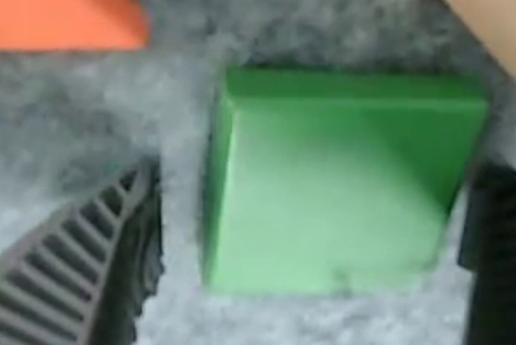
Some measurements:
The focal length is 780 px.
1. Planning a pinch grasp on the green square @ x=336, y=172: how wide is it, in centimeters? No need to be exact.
4cm
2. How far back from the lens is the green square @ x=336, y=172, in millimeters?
107mm
